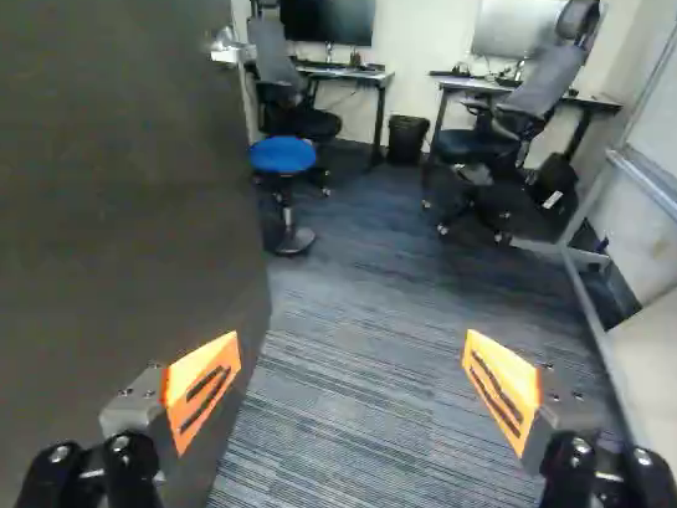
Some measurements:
Q: dist the monitor at 327,15 to the black bin at 409,140 in inches? Format: JSON
A: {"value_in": 47.0}
Q: What's the depth of the monitor at 327,15 in this frame in inches? Format: JSON
A: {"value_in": 99.6}
Q: Compute the depth of the blue stool at 285,155 in camera coordinates. In inches, please. Format: JSON
A: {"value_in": 56.2}
Q: Tell me: the door at 76,211 or the desk at 348,76, which is nearer the camera? Format: JSON
A: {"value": "door"}
Q: How much farther from the viewer is the spot at pixel 11,251 than the spot at pixel 635,481 in inches? Format: JSON
A: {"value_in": 7.9}
Q: Camera distance of the black bin at 409,140 in inches? Format: JSON
A: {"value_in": 111.1}
Q: How do the spot at pixel 327,250 and the spot at pixel 591,455 compare, which is closer to the camera? Format: JSON
A: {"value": "spot at pixel 591,455"}
Q: Distance to the spot at pixel 265,49 exceeds distance to the spot at pixel 201,114 by how much in inches? Format: JSON
A: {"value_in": 54.7}
